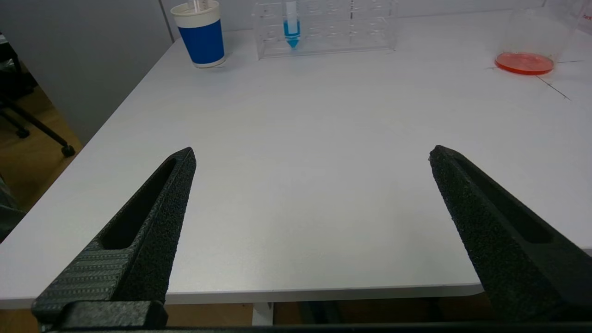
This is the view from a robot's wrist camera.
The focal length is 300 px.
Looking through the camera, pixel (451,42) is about 0.519 m away.
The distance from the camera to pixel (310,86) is 0.438 m.
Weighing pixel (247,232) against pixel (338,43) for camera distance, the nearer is pixel (247,232).
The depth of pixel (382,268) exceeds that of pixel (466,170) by 0.119 m.
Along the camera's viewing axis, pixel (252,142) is 0.349 m out.
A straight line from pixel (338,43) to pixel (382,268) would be 0.433 m long.
